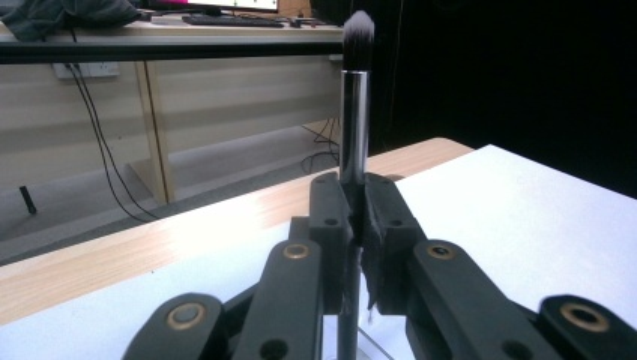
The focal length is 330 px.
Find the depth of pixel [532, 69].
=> around 1103 mm
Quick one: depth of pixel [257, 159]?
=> around 1926 mm
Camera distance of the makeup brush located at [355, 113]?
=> around 91 mm
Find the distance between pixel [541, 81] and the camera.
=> around 1089 mm
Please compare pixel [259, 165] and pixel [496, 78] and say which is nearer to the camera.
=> pixel [496, 78]
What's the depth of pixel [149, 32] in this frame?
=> around 1116 mm
